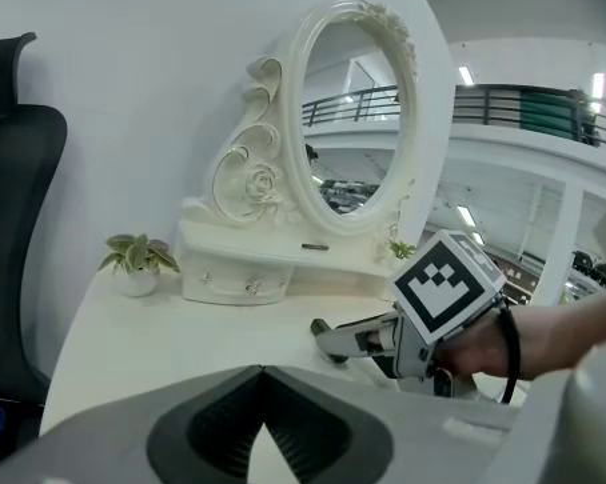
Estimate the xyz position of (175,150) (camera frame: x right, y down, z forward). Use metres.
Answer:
(-0.235, -0.187, 0.326)

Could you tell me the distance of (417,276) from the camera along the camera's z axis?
0.530 ft

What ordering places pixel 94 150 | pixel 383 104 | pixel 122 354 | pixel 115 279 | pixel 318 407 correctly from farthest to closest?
pixel 383 104, pixel 94 150, pixel 115 279, pixel 122 354, pixel 318 407

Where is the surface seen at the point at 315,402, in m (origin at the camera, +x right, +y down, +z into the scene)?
(0.008, 0.060, 0.064)

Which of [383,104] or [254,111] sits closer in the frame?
[254,111]

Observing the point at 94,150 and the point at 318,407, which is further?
the point at 94,150

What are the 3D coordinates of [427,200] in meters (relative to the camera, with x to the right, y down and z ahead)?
(0.580, -0.198, 0.903)

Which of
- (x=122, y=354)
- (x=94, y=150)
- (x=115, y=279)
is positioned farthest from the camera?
(x=94, y=150)

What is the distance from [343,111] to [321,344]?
5349 millimetres

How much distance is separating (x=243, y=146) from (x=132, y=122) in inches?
8.61

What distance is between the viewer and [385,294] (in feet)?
1.999

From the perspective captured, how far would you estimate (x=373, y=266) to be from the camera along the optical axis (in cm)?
68.8

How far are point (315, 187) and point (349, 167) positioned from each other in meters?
4.312

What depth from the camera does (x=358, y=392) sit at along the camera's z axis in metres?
0.072

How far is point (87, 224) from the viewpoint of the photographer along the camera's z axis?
0.829ft

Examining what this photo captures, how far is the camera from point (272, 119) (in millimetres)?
347

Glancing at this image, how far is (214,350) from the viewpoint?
0.582 feet

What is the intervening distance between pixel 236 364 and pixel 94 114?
47.9 cm

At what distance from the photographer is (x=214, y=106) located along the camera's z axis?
341 millimetres

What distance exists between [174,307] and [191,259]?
0.067 m

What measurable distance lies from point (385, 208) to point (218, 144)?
51.0 cm

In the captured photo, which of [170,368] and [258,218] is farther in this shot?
[258,218]

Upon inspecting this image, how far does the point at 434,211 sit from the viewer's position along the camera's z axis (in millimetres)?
4822
